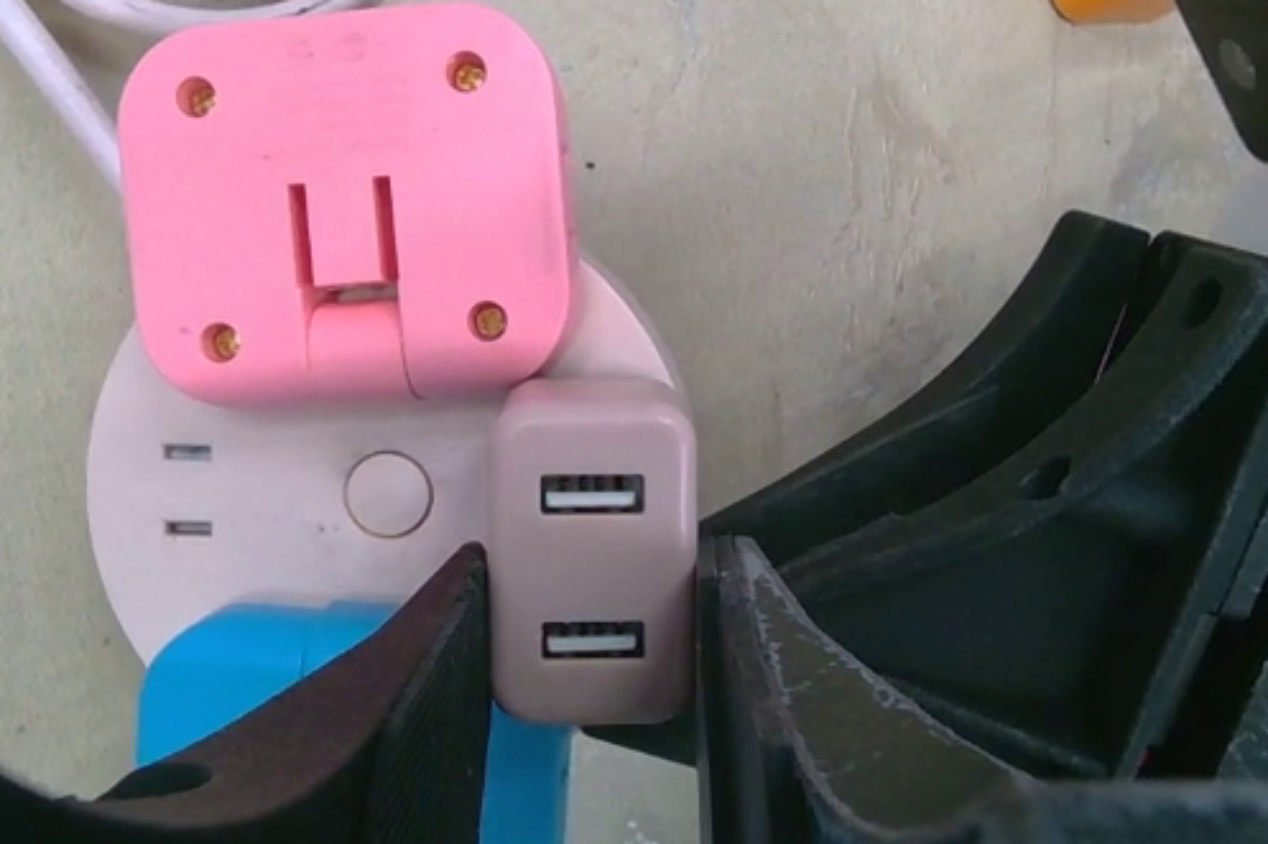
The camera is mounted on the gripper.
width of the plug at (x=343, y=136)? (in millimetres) 66 millimetres.
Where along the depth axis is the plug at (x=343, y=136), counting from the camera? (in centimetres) 16.0 centimetres.
